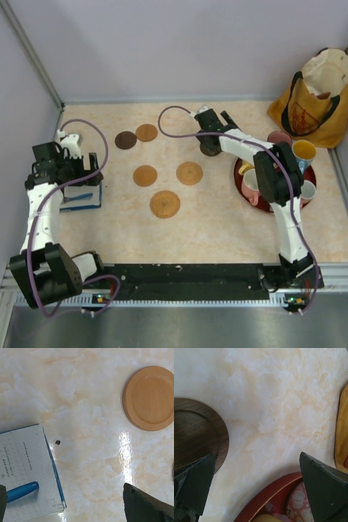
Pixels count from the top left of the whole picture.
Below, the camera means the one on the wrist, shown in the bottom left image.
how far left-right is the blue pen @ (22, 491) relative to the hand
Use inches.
Left by 2.0 inches.
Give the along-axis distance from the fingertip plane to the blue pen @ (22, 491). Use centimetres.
Around 4.9 centimetres.
